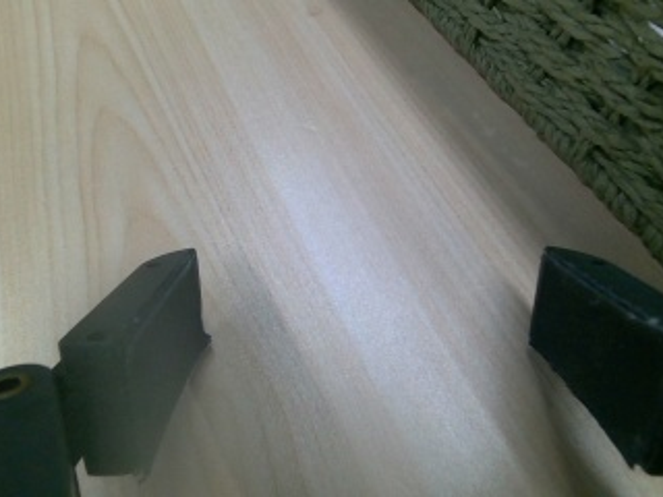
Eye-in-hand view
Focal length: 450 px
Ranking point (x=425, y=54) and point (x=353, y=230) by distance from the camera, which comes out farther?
Point (x=425, y=54)
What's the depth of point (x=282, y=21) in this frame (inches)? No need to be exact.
Roughly 6 inches
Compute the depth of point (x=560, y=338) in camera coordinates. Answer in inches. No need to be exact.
Roughly 3 inches
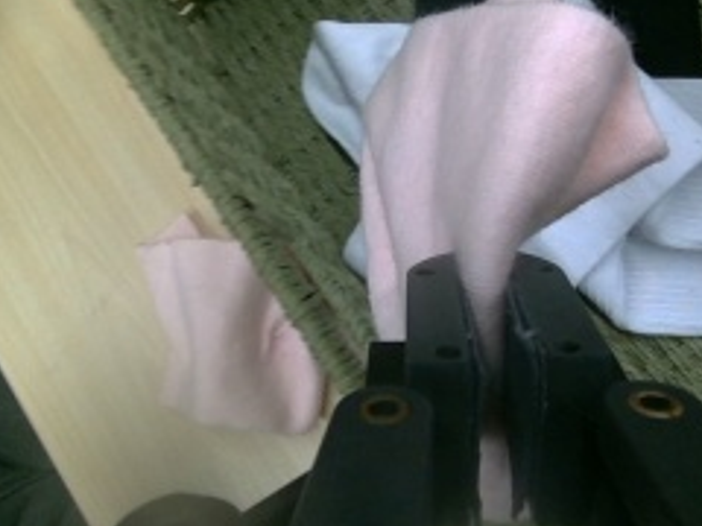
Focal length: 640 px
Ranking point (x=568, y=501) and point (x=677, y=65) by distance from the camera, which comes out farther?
Point (x=677, y=65)
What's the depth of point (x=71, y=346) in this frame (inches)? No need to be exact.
Roughly 13 inches
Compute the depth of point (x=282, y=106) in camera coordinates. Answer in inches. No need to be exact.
Roughly 12 inches
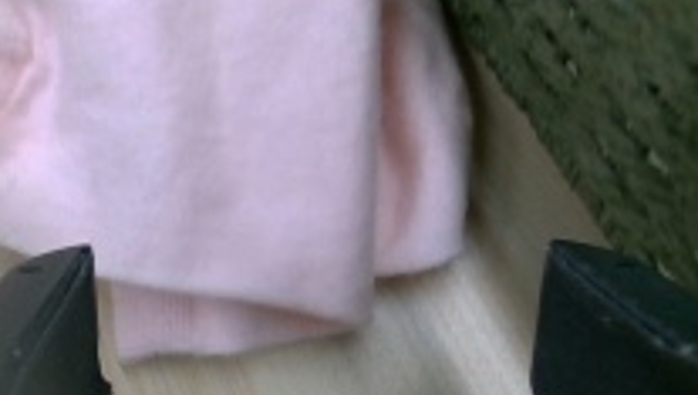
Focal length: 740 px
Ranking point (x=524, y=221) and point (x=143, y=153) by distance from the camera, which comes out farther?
Point (x=524, y=221)
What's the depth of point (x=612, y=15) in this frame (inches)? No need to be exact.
Roughly 5 inches
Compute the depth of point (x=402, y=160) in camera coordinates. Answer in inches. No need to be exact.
Roughly 6 inches
